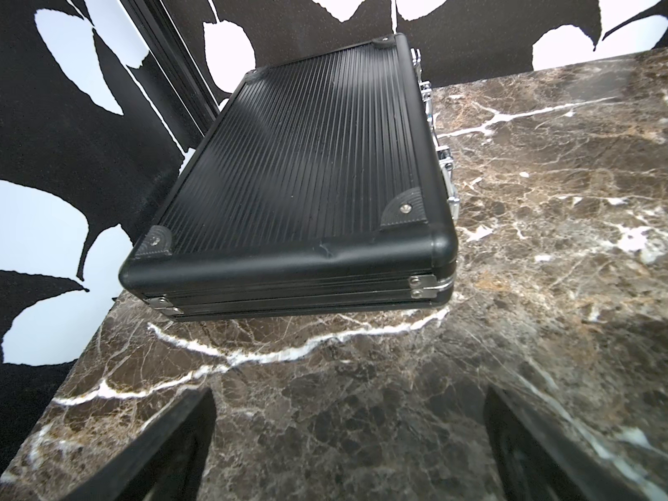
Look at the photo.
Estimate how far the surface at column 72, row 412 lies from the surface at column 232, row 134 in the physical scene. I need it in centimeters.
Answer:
21.7
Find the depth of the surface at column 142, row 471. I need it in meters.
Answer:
0.068
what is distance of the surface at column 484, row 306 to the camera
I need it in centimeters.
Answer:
16.2
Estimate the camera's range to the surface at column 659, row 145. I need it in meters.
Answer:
0.199
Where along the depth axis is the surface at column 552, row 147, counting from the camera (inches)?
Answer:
8.9
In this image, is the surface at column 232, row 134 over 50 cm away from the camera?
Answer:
No.
